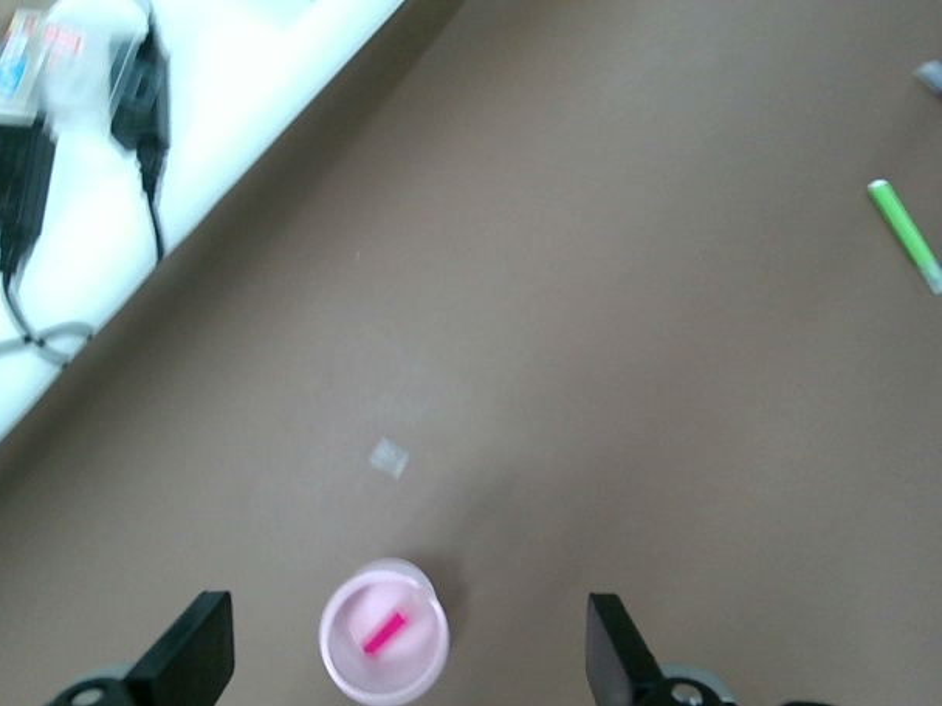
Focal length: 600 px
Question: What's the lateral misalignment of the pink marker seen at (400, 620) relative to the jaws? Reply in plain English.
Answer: Should be 3.3 cm left.

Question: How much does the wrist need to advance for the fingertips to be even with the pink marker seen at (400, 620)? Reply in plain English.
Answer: The pink marker seen at (400, 620): 33.1 cm.

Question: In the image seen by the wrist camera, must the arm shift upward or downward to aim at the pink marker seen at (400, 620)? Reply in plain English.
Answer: Down, in the image.

